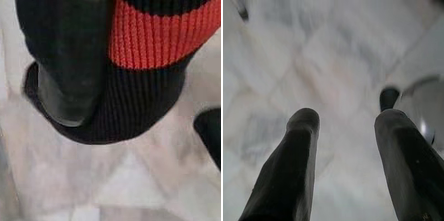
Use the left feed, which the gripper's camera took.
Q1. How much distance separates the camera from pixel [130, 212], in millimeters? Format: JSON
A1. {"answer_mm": 913}

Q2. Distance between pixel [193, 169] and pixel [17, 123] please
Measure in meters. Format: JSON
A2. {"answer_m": 0.433}

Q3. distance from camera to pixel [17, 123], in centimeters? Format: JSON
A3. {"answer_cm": 78.2}

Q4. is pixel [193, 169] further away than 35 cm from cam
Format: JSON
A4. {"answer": true}

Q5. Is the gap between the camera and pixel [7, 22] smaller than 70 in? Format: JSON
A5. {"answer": true}

